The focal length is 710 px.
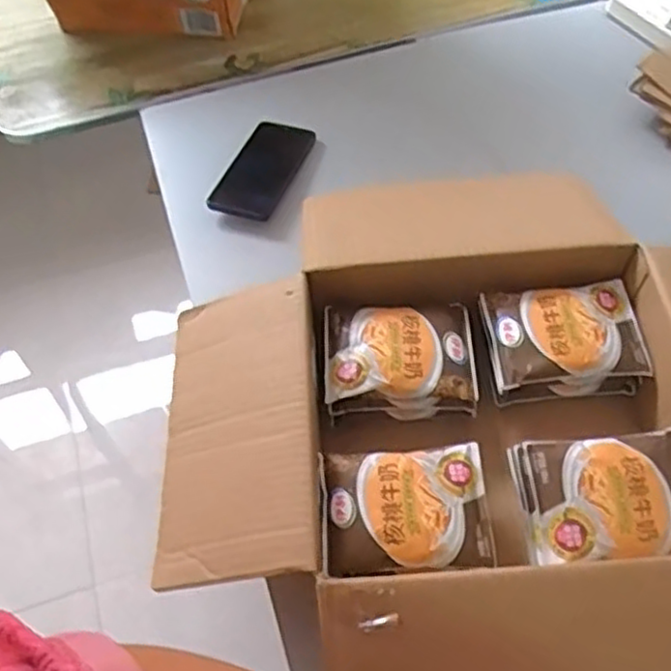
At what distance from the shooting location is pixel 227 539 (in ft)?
1.745

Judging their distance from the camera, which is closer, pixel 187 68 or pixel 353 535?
pixel 353 535

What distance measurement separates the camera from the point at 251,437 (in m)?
0.566

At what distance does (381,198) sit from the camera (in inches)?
27.70

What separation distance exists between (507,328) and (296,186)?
12.70 inches

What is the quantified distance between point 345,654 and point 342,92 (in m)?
0.659

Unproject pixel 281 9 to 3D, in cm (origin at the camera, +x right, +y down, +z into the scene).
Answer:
(-7.8, -47.7, 103.9)

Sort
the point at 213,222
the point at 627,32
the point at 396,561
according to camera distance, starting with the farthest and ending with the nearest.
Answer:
the point at 627,32
the point at 213,222
the point at 396,561

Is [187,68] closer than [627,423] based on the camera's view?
No

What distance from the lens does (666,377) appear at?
611 millimetres

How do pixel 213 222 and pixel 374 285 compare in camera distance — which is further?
pixel 213 222

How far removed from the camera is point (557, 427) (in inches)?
25.88

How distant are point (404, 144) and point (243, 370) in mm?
408

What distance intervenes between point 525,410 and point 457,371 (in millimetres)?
89

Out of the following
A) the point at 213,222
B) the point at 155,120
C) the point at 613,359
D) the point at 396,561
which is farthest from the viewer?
the point at 155,120

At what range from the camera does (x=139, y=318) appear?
9.227 ft

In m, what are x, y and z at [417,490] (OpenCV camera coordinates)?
(0.064, 0.121, 0.555)

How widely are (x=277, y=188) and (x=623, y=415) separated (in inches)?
17.55

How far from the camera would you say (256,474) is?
549 mm

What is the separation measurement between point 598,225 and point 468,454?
25.1cm

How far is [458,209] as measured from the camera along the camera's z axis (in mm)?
685

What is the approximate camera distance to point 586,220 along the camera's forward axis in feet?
2.175

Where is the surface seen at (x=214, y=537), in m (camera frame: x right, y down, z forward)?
(-0.092, 0.153, 0.541)
